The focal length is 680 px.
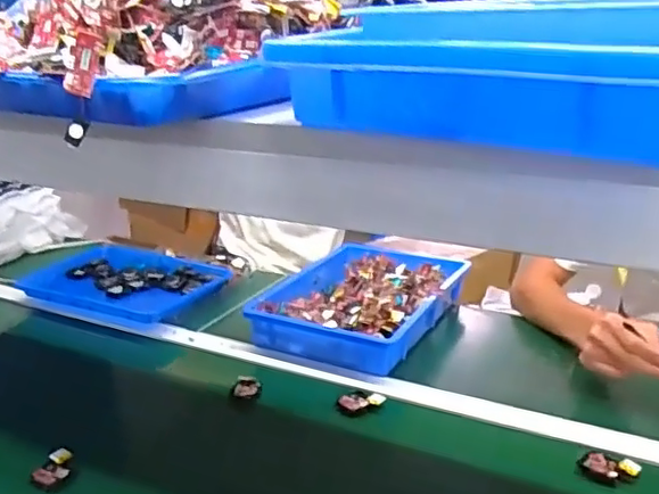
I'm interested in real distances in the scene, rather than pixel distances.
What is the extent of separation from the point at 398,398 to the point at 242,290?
43.1cm

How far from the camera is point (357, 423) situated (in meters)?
0.818

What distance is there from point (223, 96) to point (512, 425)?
57.5 centimetres

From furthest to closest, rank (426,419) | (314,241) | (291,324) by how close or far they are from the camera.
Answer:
(314,241)
(291,324)
(426,419)

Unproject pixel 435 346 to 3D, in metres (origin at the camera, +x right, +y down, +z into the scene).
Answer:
(0.164, 0.161, 1.067)

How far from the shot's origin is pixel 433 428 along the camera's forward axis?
812 millimetres

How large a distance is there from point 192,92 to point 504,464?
1.916 ft

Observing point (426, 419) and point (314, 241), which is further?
point (314, 241)

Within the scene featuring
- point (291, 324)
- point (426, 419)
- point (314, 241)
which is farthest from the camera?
point (314, 241)

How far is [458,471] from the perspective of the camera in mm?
782

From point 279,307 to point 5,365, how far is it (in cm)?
39.5

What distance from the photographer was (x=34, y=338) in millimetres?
954

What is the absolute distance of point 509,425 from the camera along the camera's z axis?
0.803m

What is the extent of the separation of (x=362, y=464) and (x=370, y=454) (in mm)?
16

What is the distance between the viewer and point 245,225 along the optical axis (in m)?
1.468

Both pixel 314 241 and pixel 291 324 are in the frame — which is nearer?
pixel 291 324

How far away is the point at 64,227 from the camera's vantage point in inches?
56.06

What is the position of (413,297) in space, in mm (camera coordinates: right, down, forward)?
(123, 81, 1018)

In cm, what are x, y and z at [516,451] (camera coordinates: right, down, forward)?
(21.4, 23.9, 77.7)

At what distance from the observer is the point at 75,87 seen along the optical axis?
342mm

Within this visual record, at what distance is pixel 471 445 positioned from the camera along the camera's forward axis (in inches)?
31.31

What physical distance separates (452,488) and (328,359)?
247mm
